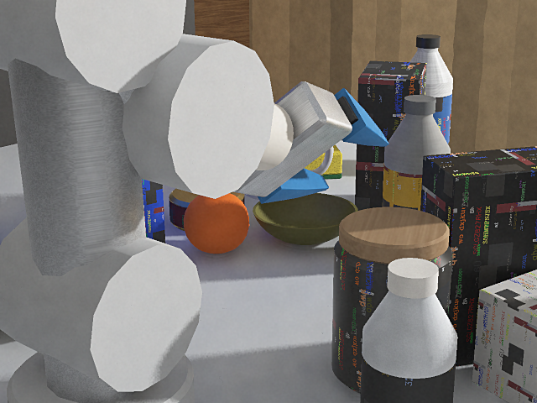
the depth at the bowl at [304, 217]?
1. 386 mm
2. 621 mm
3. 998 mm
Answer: 3
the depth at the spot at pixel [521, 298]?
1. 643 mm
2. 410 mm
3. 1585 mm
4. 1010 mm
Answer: 1
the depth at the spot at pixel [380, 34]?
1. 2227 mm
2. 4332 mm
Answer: 2
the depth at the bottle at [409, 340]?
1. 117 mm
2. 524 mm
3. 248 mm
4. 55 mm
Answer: 2
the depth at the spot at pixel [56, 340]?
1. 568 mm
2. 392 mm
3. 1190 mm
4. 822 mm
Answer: 1
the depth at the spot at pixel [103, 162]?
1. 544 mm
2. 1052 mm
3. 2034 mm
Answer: 1
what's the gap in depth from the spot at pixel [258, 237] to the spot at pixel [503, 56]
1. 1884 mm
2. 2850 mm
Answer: 2
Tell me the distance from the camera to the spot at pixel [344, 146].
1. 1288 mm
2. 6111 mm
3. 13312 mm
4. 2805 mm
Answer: 1
